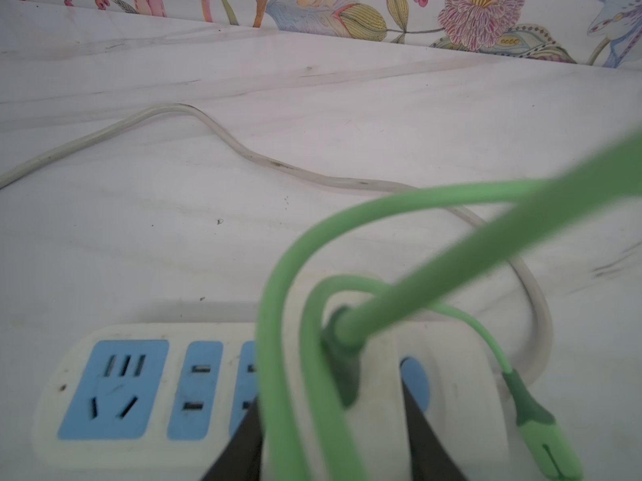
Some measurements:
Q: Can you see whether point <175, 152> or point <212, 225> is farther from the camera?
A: Seen from the camera, of point <175, 152> and point <212, 225> the further one is point <175, 152>.
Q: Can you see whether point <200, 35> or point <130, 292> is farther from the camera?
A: Seen from the camera, of point <200, 35> and point <130, 292> the further one is point <200, 35>.
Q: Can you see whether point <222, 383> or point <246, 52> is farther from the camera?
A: Seen from the camera, of point <222, 383> and point <246, 52> the further one is point <246, 52>.
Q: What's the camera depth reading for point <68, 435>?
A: Relative to the camera, point <68, 435> sits at a depth of 4.0 inches.
